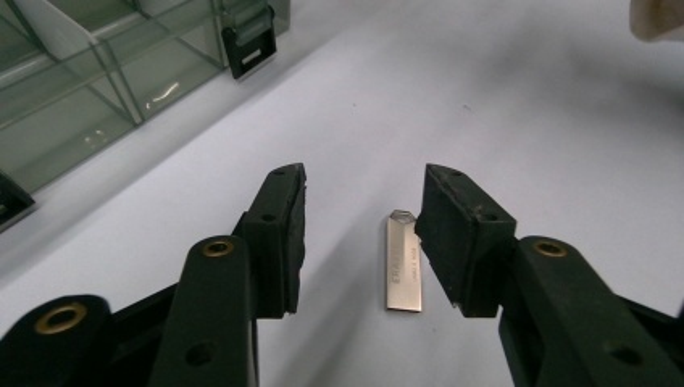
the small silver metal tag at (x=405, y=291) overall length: 3.7 cm.
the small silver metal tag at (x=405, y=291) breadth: 1.2 cm.
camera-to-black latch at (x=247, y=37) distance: 15.3 cm.
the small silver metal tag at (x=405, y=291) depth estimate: 12.3 cm.
